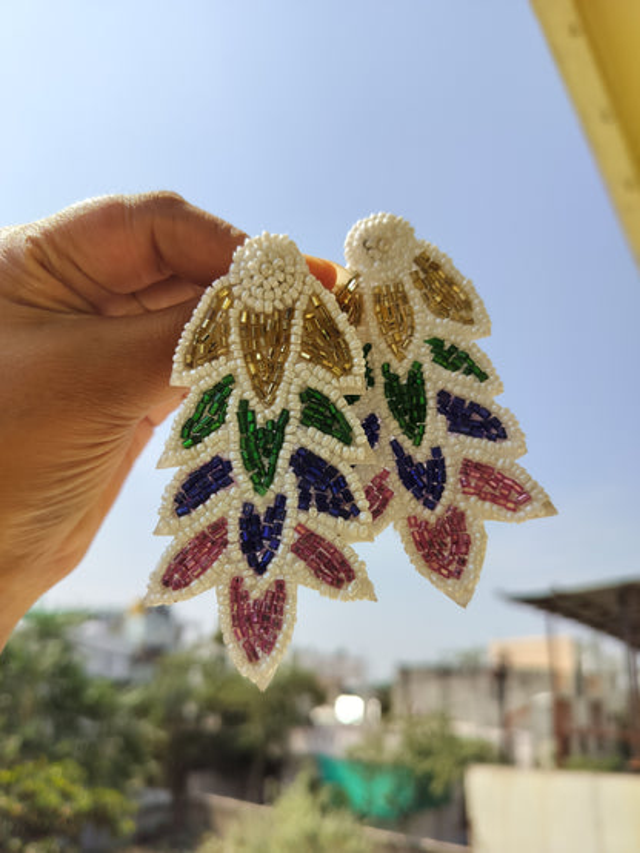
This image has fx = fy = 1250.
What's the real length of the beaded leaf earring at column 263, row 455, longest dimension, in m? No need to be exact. Looks like 0.09 m.
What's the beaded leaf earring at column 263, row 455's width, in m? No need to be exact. That'd be about 0.04 m.
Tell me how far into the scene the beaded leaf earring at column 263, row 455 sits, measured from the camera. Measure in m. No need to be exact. The beaded leaf earring at column 263, row 455 sits about 0.25 m away.
